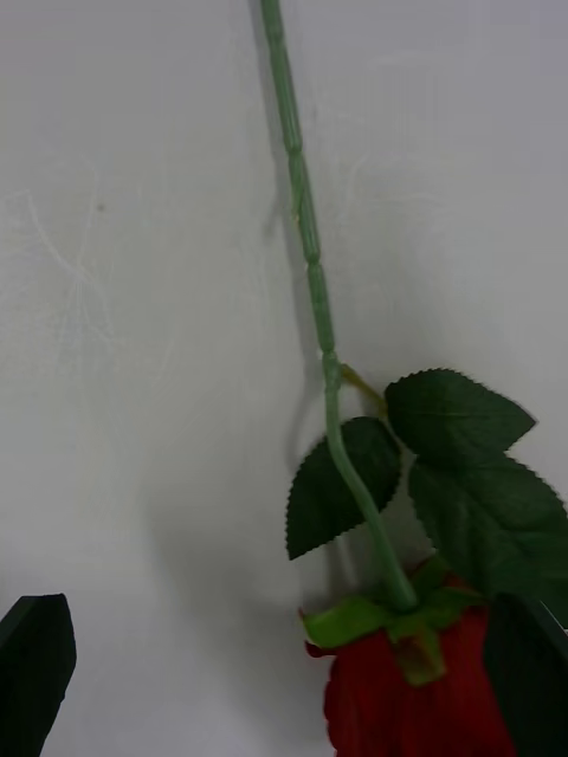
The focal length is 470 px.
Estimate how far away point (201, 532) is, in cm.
16.3
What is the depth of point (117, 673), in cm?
16.4
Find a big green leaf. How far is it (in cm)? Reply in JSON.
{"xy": [440, 416], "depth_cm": 16.1}
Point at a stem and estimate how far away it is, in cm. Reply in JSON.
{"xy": [401, 593], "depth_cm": 17.5}
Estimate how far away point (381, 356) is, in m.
0.17
